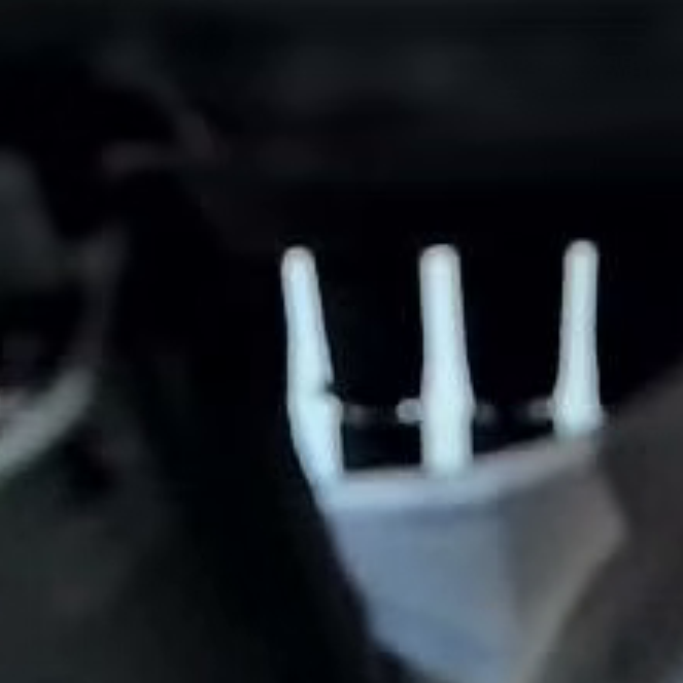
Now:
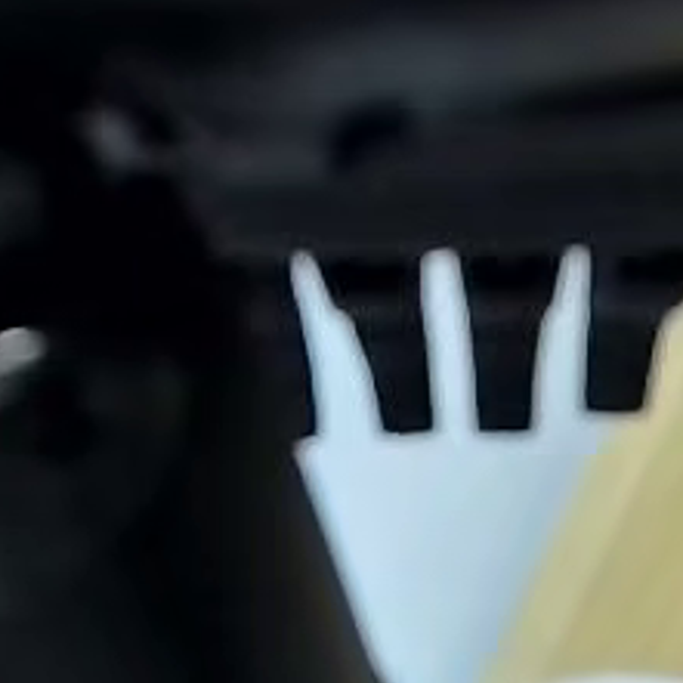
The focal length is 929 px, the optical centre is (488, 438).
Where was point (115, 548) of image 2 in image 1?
on the gripper
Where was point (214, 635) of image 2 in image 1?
on the gripper
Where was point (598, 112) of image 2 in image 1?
on the gripper
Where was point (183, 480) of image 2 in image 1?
on the gripper
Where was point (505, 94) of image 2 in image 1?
on the gripper
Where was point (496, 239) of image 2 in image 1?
on the gripper
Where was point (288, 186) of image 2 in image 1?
on the gripper
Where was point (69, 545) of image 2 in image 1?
on the gripper
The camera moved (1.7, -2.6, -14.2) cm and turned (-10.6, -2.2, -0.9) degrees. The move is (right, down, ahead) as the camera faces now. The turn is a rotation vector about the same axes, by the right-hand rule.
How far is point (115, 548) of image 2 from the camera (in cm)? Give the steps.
In image 1: it moves with the camera, so can't triangulate
Depth by eye ≈ 6.6 cm
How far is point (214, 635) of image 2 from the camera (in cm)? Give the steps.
In image 1: it moves with the camera, so can't triangulate
Depth by eye ≈ 7.2 cm
